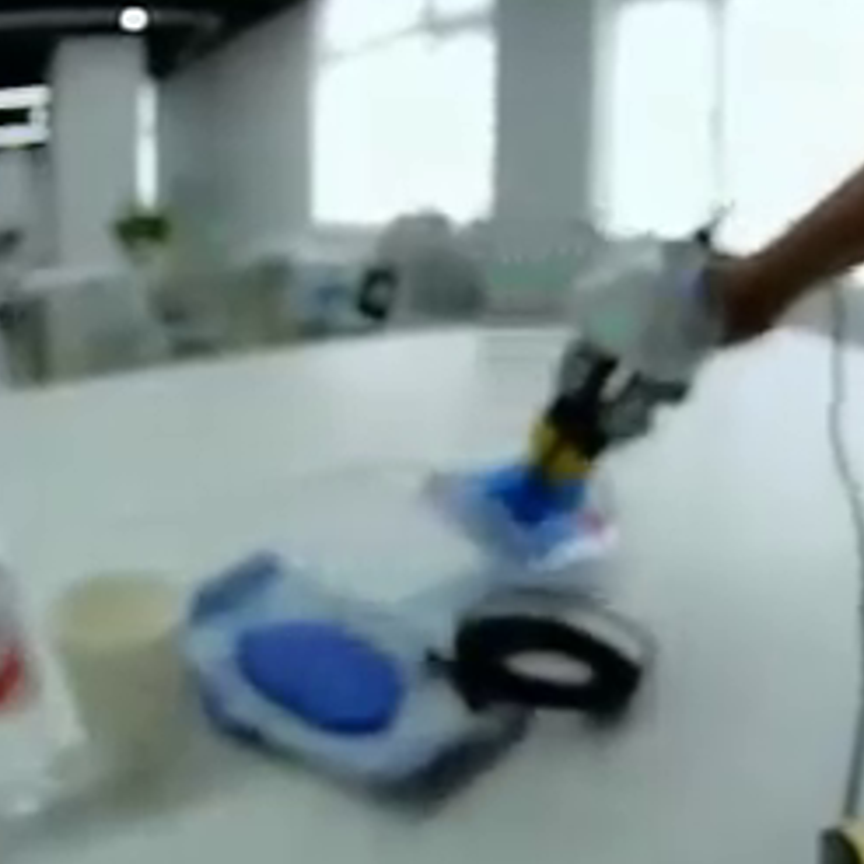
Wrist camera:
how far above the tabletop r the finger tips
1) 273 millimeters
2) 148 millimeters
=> 2
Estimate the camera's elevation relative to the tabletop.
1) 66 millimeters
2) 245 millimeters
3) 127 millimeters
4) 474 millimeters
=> 2
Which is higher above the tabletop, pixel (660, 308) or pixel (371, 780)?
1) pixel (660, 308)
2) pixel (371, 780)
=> 1
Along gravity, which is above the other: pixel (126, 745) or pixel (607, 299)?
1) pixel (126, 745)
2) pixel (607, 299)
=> 2
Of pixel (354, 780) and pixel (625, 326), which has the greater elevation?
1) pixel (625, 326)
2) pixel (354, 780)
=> 1
